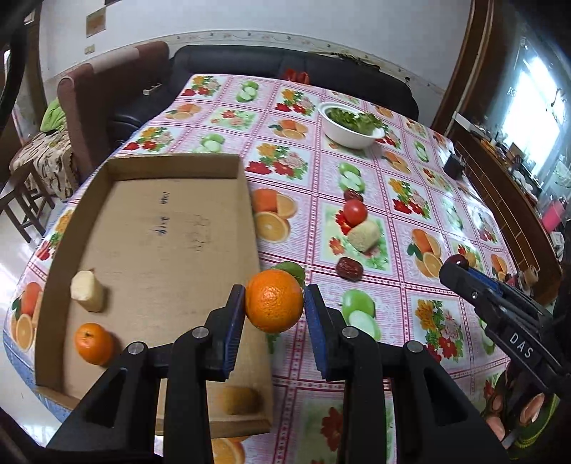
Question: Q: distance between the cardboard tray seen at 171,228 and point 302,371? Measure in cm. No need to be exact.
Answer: 20 cm

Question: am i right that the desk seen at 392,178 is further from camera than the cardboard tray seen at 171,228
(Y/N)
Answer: Y

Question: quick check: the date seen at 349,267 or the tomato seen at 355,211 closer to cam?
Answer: the date

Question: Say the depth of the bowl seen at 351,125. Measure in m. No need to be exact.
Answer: 0.38 m

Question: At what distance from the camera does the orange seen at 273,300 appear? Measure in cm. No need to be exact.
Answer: 10 cm

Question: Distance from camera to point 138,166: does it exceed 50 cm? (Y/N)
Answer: N

